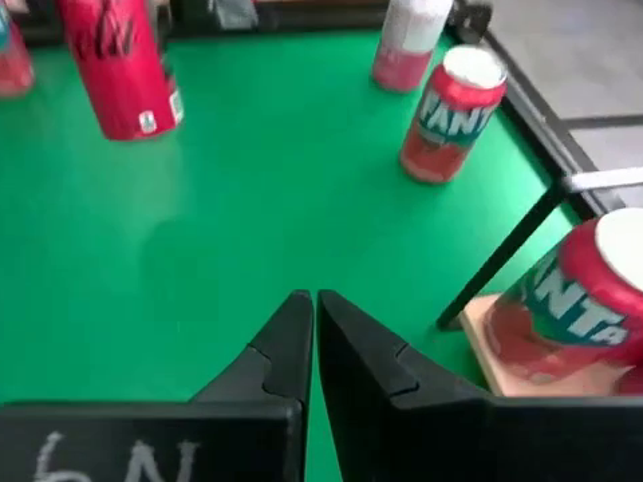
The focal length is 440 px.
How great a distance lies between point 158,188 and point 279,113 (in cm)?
17.0

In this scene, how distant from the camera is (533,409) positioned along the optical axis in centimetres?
3.7

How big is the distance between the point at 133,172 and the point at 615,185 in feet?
1.292

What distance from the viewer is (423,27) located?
0.476 meters

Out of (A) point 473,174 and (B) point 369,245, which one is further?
(A) point 473,174

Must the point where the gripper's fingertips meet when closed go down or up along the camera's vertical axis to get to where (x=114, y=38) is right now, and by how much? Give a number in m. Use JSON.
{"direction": "up", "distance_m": 0.149}

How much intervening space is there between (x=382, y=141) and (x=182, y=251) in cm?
25.5

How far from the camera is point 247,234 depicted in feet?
1.324

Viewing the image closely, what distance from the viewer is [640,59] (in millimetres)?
2224

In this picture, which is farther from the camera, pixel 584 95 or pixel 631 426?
pixel 584 95

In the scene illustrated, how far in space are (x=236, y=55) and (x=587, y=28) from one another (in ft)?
8.112

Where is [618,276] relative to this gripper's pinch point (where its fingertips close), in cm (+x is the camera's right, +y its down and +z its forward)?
(14.3, -0.1, 11.4)

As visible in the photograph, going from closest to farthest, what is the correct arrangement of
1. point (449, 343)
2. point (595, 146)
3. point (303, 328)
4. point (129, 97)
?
point (303, 328), point (129, 97), point (449, 343), point (595, 146)

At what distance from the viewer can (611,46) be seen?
89.43 inches

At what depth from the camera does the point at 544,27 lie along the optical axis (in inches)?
90.96

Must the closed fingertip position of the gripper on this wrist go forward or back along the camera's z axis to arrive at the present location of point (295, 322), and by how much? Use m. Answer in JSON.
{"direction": "back", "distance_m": 0.025}

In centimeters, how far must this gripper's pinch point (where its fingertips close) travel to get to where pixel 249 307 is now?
26.3

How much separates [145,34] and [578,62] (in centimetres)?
240.5

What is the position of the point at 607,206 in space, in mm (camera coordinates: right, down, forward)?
(283, -34, 458)

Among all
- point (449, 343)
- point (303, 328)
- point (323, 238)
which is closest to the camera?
point (303, 328)

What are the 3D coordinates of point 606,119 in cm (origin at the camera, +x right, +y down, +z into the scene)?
(117.9, -50.6, 191.8)

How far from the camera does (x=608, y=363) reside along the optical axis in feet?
1.066

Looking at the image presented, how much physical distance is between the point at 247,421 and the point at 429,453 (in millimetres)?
22

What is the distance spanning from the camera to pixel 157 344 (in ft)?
1.093

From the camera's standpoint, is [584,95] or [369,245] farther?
[584,95]

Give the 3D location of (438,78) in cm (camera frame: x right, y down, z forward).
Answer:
(10.1, -14.2, 39.0)

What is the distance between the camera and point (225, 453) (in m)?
0.036
